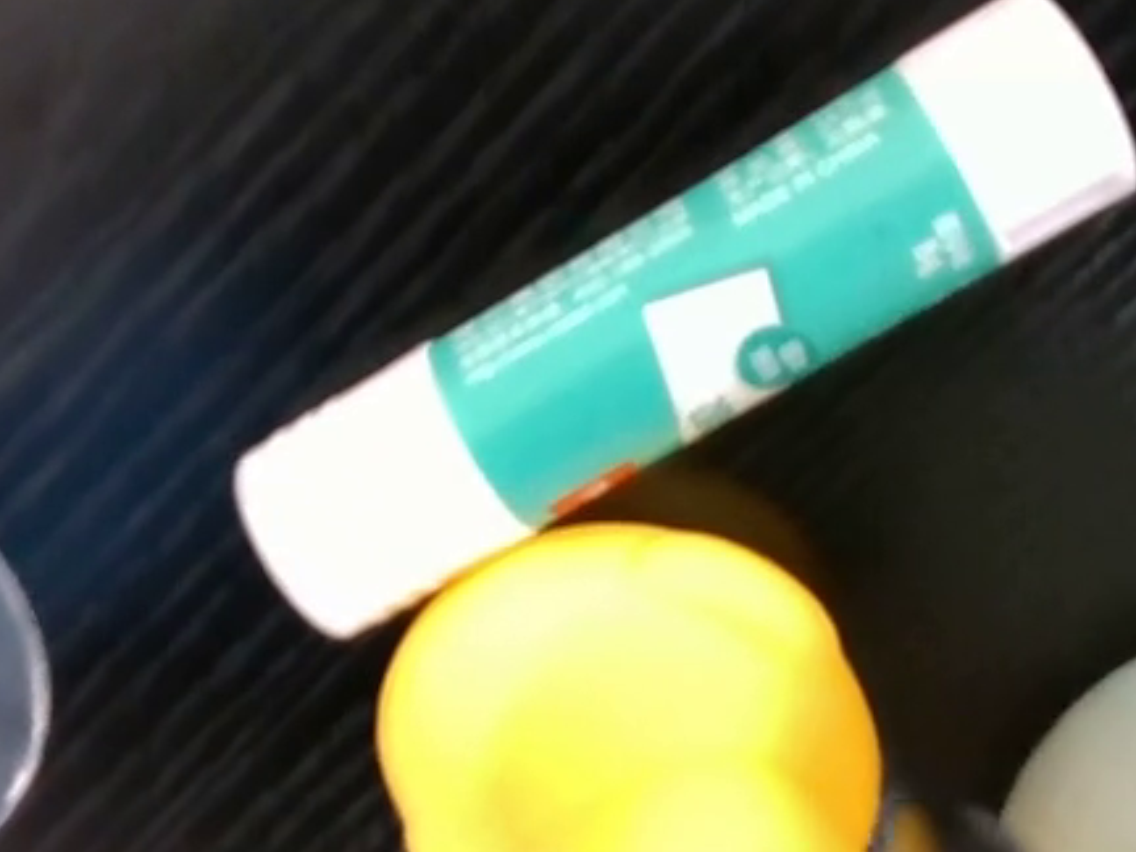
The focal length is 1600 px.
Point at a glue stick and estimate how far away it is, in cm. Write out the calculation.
Position in the image: (987, 143)
Endpoints: (262, 554), (1102, 74)
Apparent span = sqrt((1102 - 262)^2 + (554 - 74)^2) = 967 px
Real span ≈ 8.5 cm
Depth = focal length * real span / apparent span = 1600 * 8.5 / 967 = 14.1 cm
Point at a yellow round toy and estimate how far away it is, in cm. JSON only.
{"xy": [632, 753], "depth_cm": 14.1}
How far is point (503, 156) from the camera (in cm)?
15.9
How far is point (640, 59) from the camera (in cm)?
15.6
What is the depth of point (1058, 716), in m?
0.169
